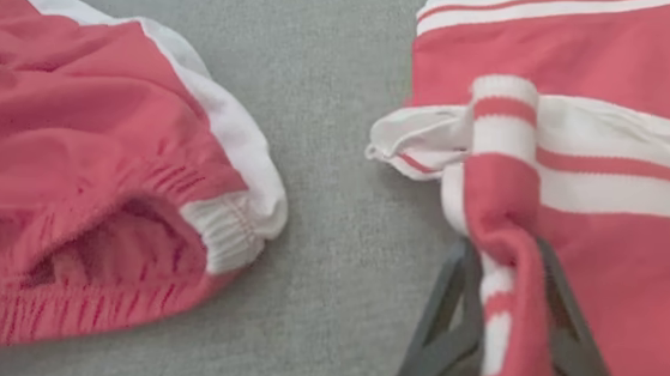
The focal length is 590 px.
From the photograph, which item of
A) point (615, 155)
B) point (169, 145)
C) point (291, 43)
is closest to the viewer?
point (615, 155)

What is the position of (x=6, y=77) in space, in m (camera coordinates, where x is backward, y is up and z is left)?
(-0.249, 0.040, 0.116)

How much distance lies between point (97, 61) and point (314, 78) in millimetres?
80

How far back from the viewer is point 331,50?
275mm

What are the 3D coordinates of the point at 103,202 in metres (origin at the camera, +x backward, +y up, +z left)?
(-0.187, -0.004, 0.063)

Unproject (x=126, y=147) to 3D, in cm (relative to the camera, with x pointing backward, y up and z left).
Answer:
(-20.9, 1.2, 6.4)

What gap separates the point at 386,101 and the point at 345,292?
0.090 metres

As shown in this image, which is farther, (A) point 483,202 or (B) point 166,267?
(B) point 166,267

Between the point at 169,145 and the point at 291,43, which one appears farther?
the point at 291,43

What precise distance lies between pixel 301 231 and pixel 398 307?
0.045 meters

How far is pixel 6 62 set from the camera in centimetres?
27.6

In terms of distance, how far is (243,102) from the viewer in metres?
0.259

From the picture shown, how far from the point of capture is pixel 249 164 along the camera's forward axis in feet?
0.677

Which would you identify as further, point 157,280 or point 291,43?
point 291,43

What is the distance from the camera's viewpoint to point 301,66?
270mm

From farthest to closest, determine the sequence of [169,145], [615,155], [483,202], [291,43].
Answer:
[291,43], [169,145], [615,155], [483,202]

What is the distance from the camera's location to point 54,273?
0.206 metres

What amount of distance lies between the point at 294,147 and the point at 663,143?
13.3cm

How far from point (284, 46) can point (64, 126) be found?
97 mm

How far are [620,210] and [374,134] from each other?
9.8 centimetres

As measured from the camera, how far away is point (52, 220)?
0.665 ft

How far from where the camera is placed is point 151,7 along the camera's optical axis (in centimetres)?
34.9

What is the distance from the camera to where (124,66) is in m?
0.246
